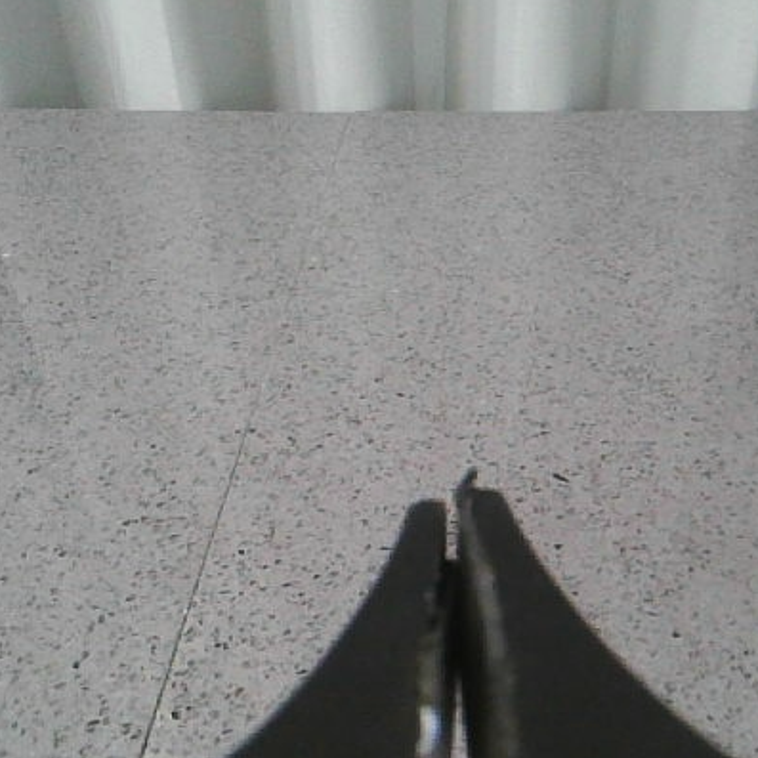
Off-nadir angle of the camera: 52 degrees
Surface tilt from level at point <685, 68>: 89 degrees
